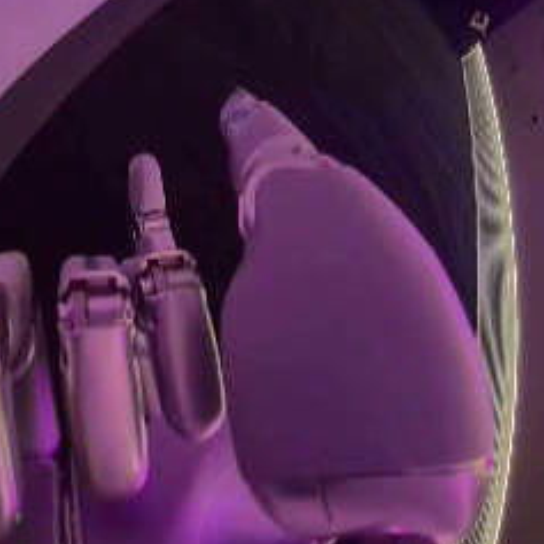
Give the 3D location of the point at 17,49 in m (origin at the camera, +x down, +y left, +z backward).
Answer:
(-0.124, 0.179, -0.144)

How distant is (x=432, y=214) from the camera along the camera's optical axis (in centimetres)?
143.6

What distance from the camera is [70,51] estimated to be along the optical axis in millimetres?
239

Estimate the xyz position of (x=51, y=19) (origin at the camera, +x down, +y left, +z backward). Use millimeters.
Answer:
(-152, 165, -160)

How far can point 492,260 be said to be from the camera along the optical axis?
1858 millimetres

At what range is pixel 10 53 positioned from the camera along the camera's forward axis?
0.140 m

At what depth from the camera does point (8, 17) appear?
0.382ft

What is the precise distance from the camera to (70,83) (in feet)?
0.862

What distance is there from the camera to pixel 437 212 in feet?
4.845

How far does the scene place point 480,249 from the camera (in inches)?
75.52

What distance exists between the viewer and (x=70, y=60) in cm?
24.6
